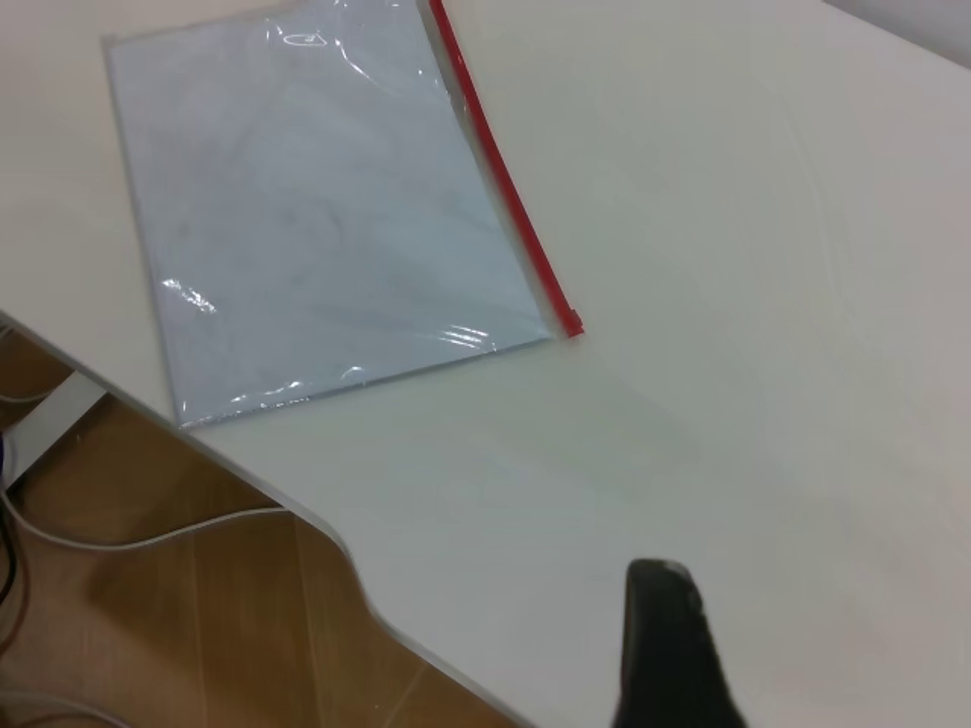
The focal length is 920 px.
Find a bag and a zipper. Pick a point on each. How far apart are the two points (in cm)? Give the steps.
Bag: pixel (320, 213), depth ≈ 58.8 cm
Zipper: pixel (501, 188), depth ≈ 60.7 cm
Offset across the image ≈ 11.7 cm
Depth offset = 60.7 − 58.8 = 1.9 cm
Distance = √(offset across the image² + depth offset²) = √(11.7² + 1.9²) = 11.9 cm
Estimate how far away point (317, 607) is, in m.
1.265
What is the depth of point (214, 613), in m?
1.254
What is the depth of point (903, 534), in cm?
50.7
